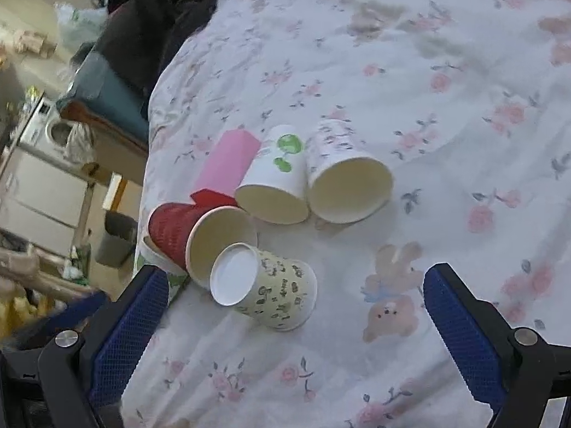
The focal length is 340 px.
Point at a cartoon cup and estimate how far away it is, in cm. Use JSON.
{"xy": [271, 192], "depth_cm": 29.6}
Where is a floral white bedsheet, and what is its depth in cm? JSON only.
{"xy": [562, 138], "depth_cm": 19.2}
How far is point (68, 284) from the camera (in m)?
1.323
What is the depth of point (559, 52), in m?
0.211
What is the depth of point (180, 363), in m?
0.319
